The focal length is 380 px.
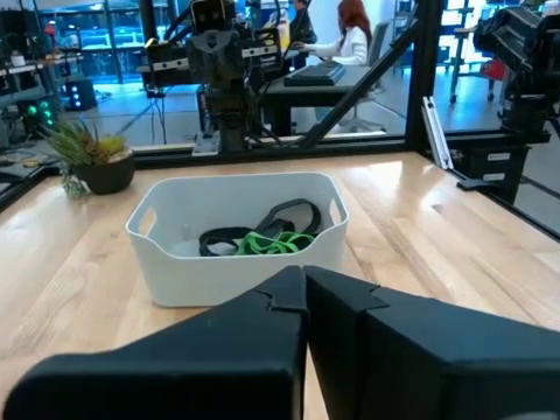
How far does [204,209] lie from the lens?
0.440 metres

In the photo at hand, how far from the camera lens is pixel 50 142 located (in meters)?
0.558

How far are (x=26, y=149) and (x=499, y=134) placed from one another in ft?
13.009

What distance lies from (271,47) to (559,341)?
53.8 centimetres

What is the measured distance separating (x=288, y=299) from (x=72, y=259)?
42.7cm

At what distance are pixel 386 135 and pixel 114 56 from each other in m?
3.948

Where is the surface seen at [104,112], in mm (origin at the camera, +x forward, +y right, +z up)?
(3766, -1793, 993)

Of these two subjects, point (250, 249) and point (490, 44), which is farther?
point (490, 44)

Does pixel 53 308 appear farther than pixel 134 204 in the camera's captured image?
No

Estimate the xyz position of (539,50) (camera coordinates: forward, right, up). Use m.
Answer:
(0.689, 0.460, 0.283)

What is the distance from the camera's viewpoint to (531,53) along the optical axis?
694 millimetres

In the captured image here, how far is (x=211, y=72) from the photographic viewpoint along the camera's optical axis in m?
0.487

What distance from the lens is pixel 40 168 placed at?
26.46 inches

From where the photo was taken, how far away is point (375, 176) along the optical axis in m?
0.641

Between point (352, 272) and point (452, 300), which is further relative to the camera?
point (352, 272)

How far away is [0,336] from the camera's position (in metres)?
0.315

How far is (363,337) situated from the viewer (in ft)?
0.230
